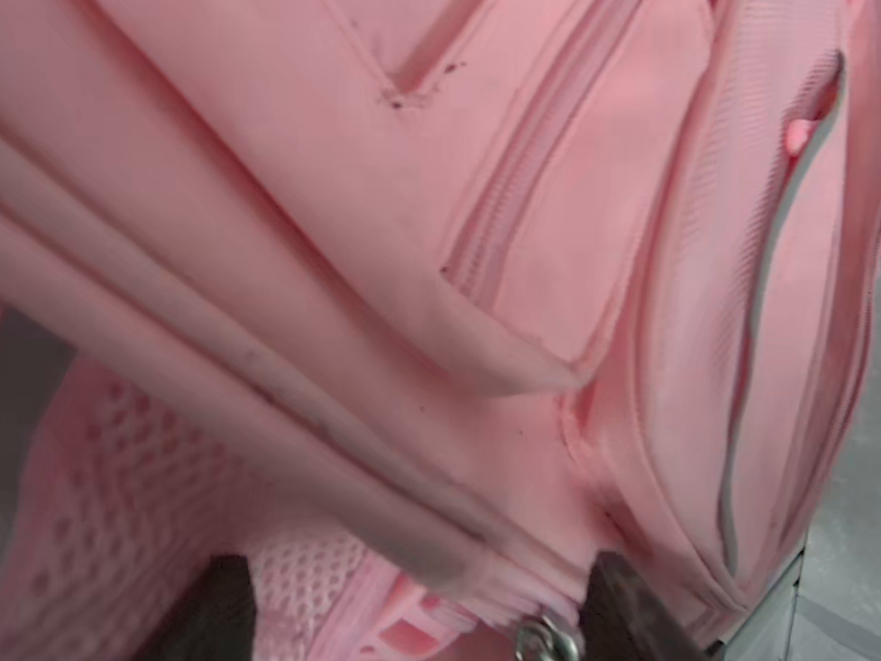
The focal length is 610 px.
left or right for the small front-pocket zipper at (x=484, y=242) Right for the small front-pocket zipper at (x=484, y=242).
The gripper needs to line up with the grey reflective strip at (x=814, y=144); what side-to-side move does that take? Roughly 13.7 cm to the right.
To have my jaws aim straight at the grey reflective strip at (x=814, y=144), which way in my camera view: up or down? Up, toward the grey reflective strip at (x=814, y=144).
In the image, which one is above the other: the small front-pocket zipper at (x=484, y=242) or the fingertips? The small front-pocket zipper at (x=484, y=242) appears above the fingertips in the image.
